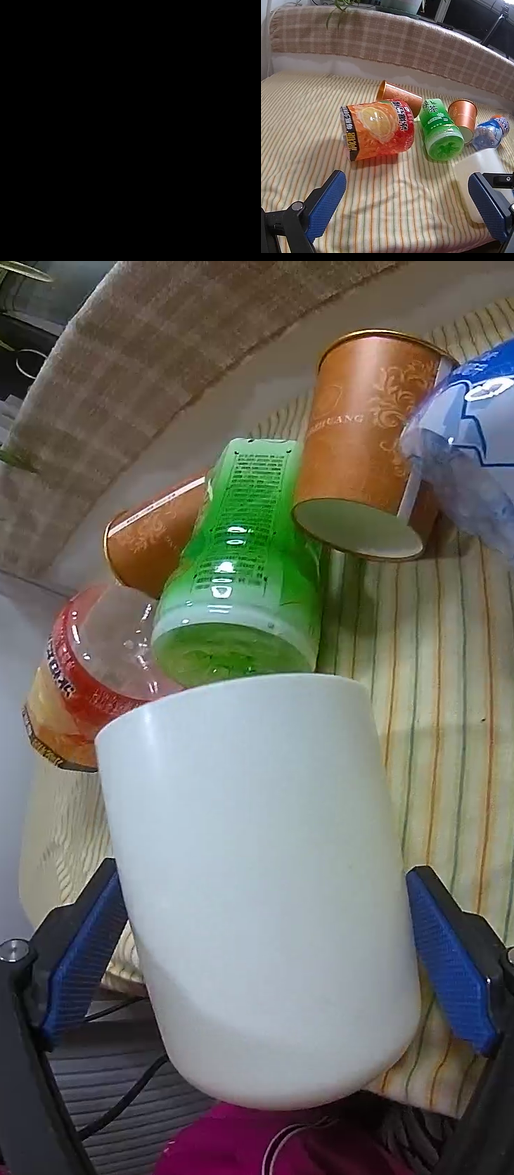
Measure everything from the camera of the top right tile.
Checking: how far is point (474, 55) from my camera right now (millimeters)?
385
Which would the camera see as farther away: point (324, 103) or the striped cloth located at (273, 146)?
point (324, 103)
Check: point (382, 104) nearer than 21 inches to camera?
yes
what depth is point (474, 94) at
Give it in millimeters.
479
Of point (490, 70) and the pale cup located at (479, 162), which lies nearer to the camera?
pale cup located at (479, 162)
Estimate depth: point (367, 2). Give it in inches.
34.8
